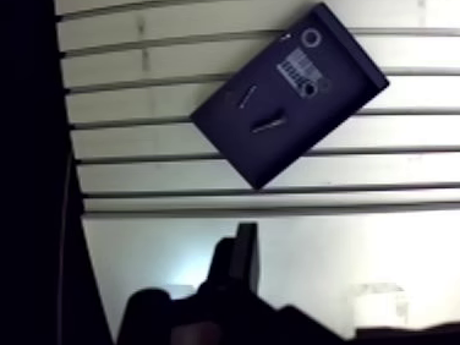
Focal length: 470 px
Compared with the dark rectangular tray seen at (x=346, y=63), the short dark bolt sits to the left in the photo.
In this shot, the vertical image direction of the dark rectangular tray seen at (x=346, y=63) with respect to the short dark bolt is up.
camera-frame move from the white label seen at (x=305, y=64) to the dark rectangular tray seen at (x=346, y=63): 5.0 cm to the right, 0.2 cm up and 0.1 cm back
